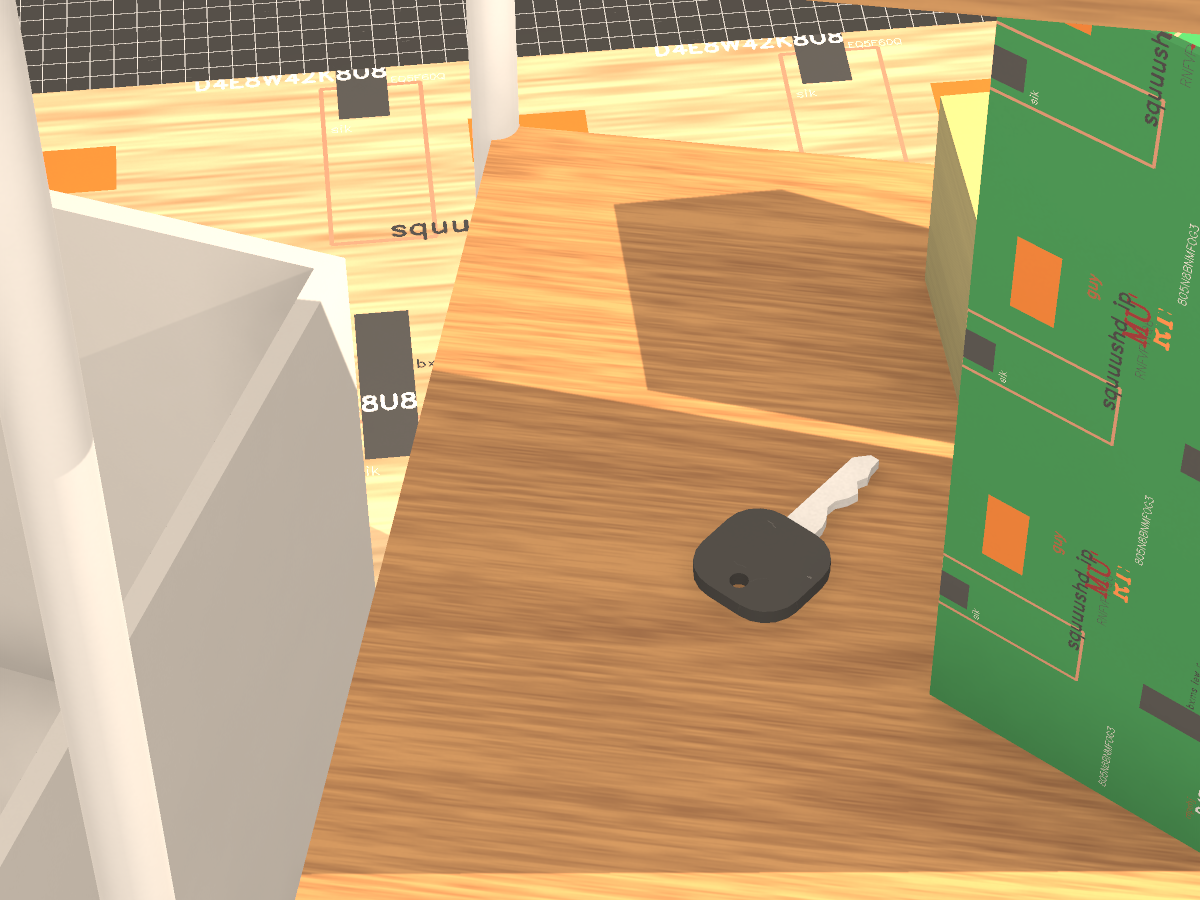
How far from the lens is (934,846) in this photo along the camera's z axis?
0.633 meters

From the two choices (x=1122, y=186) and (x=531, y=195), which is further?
(x=531, y=195)

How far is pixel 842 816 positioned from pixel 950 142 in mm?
149

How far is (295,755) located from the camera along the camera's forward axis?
3.113 feet

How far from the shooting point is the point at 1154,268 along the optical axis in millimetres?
542

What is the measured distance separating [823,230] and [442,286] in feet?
1.504

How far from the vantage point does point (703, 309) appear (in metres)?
0.734

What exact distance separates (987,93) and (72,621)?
0.316 metres

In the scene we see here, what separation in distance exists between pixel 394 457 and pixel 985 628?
1.732ft

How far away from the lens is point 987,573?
621 mm

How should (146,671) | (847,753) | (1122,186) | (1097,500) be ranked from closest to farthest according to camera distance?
(1122,186) < (1097,500) < (847,753) < (146,671)

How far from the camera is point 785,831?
63.6 cm

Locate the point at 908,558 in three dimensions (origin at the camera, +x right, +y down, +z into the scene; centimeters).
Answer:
(6.4, 2.2, 68.3)

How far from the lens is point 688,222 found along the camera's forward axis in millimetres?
753

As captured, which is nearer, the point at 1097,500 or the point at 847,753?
the point at 1097,500

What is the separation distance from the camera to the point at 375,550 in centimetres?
110.9

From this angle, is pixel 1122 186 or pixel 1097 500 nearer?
pixel 1122 186

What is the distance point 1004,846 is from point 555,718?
92 millimetres

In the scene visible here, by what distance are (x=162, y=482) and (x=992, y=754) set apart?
38.9 centimetres

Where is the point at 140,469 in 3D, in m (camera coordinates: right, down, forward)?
(-0.136, 0.006, 0.973)

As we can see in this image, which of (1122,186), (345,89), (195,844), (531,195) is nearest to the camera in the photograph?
(1122,186)

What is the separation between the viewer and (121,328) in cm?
93.0

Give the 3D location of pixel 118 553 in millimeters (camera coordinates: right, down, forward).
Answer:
(-147, 32, 1007)
